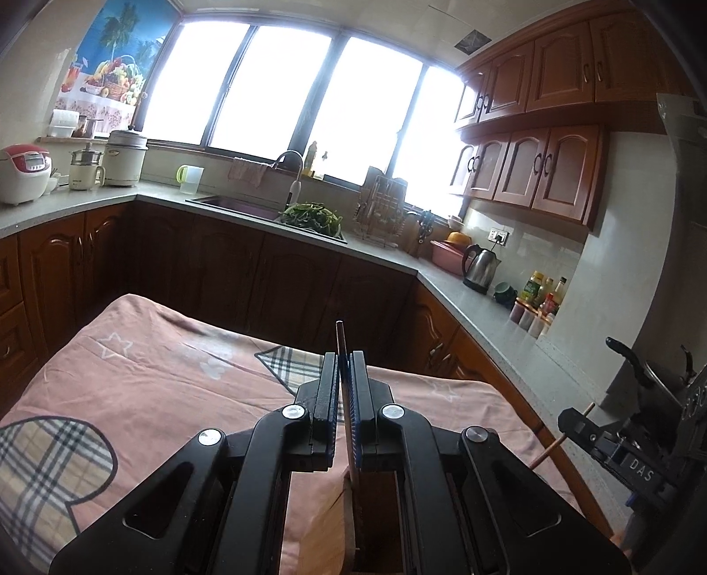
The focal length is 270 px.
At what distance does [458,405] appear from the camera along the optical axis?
1.459 feet

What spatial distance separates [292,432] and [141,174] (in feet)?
7.03

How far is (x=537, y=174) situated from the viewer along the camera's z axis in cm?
85.6

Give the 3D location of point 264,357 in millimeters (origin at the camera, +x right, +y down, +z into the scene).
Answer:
(-120, 107, 417)

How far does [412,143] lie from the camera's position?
173.3 centimetres

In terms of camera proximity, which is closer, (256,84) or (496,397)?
(496,397)

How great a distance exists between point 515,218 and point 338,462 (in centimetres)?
158.7

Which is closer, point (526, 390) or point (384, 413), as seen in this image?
point (384, 413)

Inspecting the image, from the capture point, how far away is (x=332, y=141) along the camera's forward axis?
169.0 centimetres

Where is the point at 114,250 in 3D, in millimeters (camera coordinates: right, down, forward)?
(-1068, -190, 955)

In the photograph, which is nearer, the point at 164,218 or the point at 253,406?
the point at 253,406

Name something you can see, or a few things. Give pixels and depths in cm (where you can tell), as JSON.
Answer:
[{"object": "wooden holder", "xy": [329, 538]}, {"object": "single chopstick", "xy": [341, 354]}, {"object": "pink cloth", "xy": [177, 381], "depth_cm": 29.8}]

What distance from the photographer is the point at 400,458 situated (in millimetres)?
66

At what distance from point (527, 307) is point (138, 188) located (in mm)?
1983

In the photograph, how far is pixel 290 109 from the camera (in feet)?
5.20

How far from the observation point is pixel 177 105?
1439mm

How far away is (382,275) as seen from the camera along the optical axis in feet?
4.08

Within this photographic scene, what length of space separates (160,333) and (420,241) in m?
1.49
